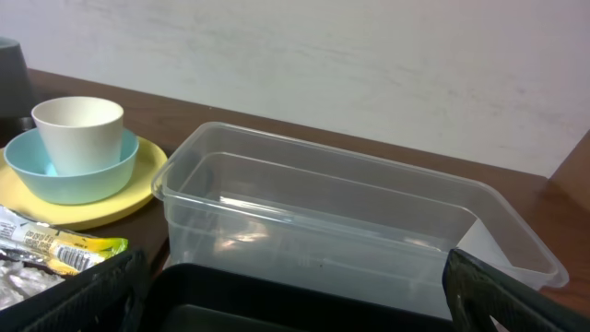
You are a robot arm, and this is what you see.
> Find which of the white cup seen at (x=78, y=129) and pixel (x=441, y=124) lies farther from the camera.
pixel (x=441, y=124)
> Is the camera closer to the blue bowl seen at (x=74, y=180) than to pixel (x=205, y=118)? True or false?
true
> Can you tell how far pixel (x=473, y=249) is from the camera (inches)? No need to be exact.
12 in
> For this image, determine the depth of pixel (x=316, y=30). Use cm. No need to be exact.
52 cm
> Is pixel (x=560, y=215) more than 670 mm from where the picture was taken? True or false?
false
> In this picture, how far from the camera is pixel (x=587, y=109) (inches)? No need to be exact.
21 in
